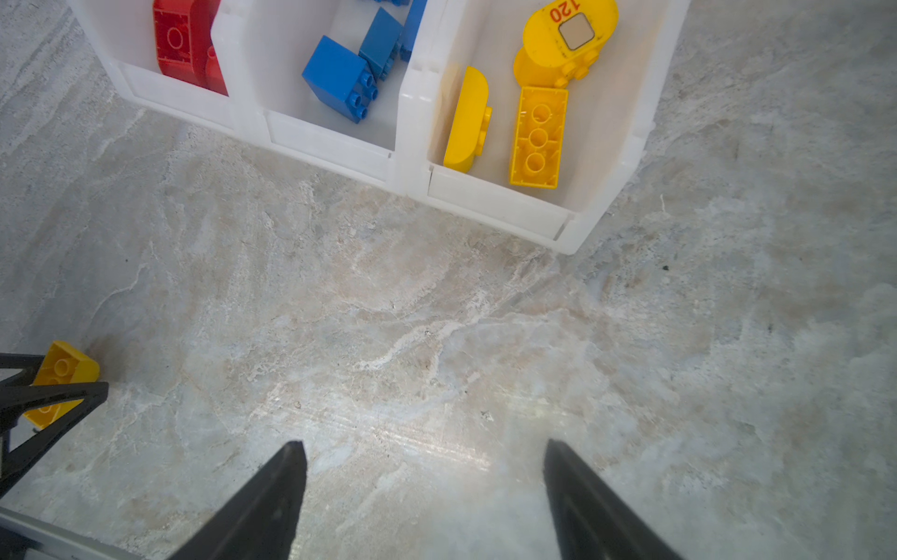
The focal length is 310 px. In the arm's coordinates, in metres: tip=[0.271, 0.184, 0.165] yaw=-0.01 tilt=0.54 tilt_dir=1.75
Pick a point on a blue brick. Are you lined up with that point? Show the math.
Blue brick: pixel (338, 74)
Going straight down, the gripper lands at: (444, 361)
Error right in the image ~ -0.072 m
Error up in the image ~ 0.195 m
Image right, in the arm's axes = (cos(yaw), sin(yaw)) = (cos(-0.01), sin(-0.01)) = (1.000, -0.010)
Image up, in the arm's axes = (-sin(yaw), cos(yaw)) = (0.010, 1.000)
Move = error right * image right + error up * image up = -0.072 * (1.000, -0.010) + 0.195 * (0.010, 1.000) = (-0.070, 0.196) m
New position = tip + move = (0.271, 0.184) + (-0.070, 0.196) = (0.201, 0.380) m
Length of the move = sqrt((-0.070)**2 + 0.196**2) = 0.208 m
Lined up (within 0.02 m)? 0.208 >= 0.02, so no
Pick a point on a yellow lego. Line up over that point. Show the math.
Yellow lego: pixel (471, 113)
Going straight down, the gripper lands at: (444, 361)
Error right in the image ~ 0.021 m
Error up in the image ~ 0.163 m
Image right, in the arm's axes = (cos(yaw), sin(yaw)) = (cos(-0.01), sin(-0.01)) = (1.000, -0.010)
Image up, in the arm's axes = (-sin(yaw), cos(yaw)) = (0.010, 1.000)
Move = error right * image right + error up * image up = 0.021 * (1.000, -0.010) + 0.163 * (0.010, 1.000) = (0.023, 0.163) m
New position = tip + move = (0.271, 0.184) + (0.023, 0.163) = (0.294, 0.347) m
Length of the move = sqrt(0.023**2 + 0.163**2) = 0.165 m
Lined up to begin with (within 0.02 m)? 0.165 >= 0.02, so no
